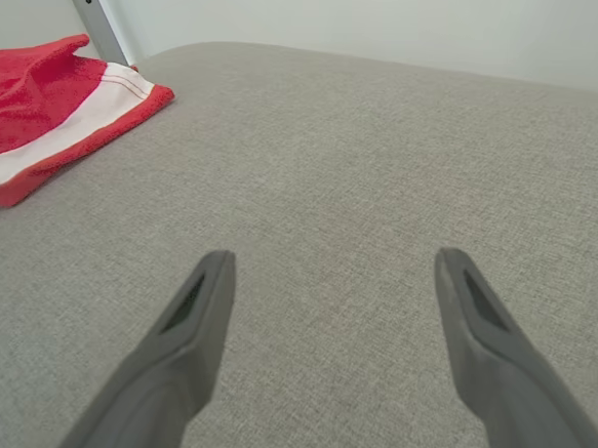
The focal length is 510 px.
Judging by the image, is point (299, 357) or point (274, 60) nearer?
point (299, 357)

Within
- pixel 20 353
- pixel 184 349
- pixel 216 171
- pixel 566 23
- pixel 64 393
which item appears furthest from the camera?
pixel 566 23

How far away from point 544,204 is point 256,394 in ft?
0.48

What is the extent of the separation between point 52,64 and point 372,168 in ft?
0.90

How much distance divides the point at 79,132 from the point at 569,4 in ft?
1.36

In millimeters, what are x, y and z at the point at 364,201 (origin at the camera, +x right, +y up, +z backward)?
(33, 11, -245)

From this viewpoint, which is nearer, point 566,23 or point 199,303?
point 199,303

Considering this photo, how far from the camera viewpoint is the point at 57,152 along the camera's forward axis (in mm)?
354

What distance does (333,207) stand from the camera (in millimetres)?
247

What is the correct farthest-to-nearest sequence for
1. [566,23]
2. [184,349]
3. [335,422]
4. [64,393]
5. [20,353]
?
[566,23]
[20,353]
[64,393]
[335,422]
[184,349]

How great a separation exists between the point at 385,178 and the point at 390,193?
1.3 cm

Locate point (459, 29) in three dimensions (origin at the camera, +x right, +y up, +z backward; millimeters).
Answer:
(166, 202, -500)

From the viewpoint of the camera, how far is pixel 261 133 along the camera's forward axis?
1.071 feet

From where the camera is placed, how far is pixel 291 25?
66.7 centimetres

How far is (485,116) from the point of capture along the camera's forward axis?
0.29 meters

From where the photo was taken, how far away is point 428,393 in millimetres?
165

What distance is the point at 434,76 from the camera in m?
0.36

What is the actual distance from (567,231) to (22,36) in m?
0.95

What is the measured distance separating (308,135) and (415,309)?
15.3 centimetres

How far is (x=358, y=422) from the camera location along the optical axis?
0.17 m

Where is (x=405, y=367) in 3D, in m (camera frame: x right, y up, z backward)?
(0.038, -0.050, -0.174)

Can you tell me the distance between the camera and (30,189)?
1.116 ft
